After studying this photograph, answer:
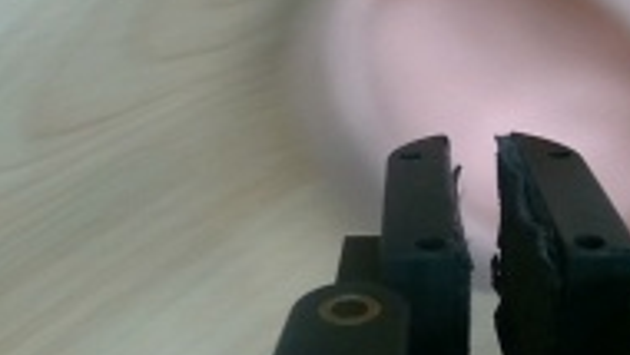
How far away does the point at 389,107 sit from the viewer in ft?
0.576

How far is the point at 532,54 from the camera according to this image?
174mm

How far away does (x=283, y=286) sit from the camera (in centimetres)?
18.0

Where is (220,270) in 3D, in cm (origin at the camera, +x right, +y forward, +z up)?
(-2.2, 18.0, -2.3)

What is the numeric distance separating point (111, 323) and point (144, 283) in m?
0.013

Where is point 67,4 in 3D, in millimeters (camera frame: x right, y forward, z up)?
(-54, 174, 38)

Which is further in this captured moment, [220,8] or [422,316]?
[220,8]

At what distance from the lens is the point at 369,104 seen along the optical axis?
0.175m

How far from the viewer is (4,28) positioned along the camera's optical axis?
0.174 m

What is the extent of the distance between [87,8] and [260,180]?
0.054 m

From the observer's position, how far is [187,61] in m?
0.175

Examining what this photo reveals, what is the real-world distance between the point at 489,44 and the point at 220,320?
0.094 m

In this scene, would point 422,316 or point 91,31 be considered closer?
point 422,316

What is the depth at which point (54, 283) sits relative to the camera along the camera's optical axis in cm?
18.0

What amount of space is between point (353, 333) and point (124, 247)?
0.116 meters

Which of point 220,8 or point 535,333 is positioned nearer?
point 535,333

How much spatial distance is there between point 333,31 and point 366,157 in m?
0.031

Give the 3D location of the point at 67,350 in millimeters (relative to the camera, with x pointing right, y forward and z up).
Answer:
(-59, 182, -42)

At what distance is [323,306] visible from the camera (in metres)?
0.080

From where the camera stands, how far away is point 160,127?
0.176 meters
